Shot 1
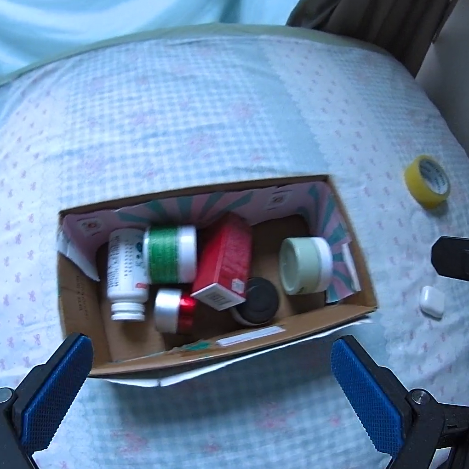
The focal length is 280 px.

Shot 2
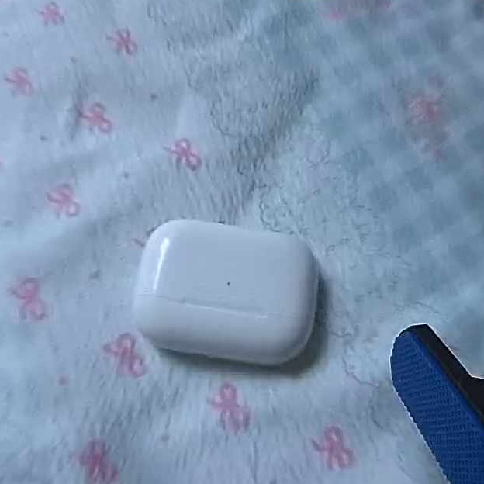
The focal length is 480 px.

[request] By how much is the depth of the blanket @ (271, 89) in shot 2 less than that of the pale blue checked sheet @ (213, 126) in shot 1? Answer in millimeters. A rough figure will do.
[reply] 227 mm
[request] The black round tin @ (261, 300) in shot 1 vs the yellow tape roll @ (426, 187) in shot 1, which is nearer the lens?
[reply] The black round tin
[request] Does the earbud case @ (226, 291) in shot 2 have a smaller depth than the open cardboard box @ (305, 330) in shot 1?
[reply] Yes
